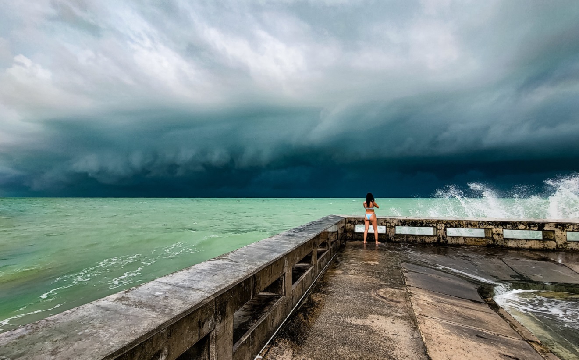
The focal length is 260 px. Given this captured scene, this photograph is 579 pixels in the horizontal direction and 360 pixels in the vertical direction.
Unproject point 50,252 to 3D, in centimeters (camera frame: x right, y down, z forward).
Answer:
(-1608, 489, 1742)

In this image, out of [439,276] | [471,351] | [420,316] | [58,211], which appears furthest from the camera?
[58,211]

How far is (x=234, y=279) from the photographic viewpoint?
231cm

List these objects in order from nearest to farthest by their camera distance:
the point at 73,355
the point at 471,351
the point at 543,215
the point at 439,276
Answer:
the point at 73,355 < the point at 471,351 < the point at 439,276 < the point at 543,215

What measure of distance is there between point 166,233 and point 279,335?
82.5ft

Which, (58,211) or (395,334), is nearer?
(395,334)

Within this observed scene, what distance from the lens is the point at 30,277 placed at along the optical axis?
41.3 feet

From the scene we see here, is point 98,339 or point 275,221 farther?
point 275,221

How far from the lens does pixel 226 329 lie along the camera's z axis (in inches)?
83.7

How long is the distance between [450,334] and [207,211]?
5712 centimetres

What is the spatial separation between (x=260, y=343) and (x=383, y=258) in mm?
4567

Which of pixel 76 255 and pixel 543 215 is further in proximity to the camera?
pixel 543 215

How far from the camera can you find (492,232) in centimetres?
789

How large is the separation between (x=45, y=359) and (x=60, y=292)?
42.5 feet

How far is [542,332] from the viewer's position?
3562 mm

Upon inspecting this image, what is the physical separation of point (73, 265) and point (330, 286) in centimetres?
1643

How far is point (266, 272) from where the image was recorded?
2830mm

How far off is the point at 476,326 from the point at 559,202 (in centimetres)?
2446

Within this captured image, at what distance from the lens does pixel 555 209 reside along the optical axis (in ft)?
60.7

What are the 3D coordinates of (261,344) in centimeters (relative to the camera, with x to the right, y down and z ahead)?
(-29, 176, 276)

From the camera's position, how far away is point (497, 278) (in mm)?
5418

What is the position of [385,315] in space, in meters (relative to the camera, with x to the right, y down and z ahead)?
(1.30, 1.84, 3.53)

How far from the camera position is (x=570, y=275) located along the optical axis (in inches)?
219
